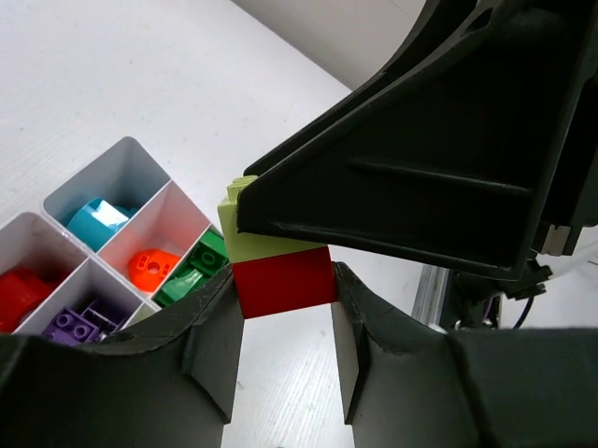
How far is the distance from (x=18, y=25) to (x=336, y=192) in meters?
0.552

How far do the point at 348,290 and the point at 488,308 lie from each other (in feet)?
1.859

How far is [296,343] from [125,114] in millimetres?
358

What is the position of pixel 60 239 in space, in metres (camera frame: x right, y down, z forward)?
(-0.176, 0.007, 0.264)

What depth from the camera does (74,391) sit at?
0.042 metres

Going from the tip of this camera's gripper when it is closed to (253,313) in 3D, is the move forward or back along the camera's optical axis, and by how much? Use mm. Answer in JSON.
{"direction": "back", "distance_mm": 23}

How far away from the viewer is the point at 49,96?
427mm

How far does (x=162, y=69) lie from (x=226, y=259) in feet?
1.111

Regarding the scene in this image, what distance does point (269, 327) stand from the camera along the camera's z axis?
429 mm

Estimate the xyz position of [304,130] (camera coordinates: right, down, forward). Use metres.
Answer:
(0.001, -0.037, 0.135)

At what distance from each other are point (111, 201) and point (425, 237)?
1.100ft

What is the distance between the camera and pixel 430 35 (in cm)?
13.2

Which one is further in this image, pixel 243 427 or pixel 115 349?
pixel 243 427

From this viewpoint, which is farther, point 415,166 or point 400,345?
point 415,166

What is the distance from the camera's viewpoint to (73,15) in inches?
19.32

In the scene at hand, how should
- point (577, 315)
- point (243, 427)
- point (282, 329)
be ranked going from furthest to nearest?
1. point (577, 315)
2. point (282, 329)
3. point (243, 427)

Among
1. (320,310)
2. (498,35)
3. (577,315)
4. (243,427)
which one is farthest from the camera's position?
(577,315)

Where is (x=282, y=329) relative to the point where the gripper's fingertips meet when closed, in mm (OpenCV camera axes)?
(-17, 102, 285)

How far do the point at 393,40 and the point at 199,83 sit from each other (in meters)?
0.358

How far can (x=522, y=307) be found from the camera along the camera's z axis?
0.644m

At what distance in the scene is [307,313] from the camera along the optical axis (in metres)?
0.458

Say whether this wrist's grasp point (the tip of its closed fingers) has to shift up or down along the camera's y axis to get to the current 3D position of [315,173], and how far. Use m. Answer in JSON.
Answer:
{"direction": "up", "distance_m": 0.032}

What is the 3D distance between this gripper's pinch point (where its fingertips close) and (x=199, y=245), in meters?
0.215

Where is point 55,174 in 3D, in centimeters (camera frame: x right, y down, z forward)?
(-26.8, -6.0, 39.4)

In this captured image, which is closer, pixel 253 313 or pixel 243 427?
pixel 253 313

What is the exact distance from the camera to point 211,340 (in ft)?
0.292

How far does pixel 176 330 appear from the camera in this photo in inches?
3.12
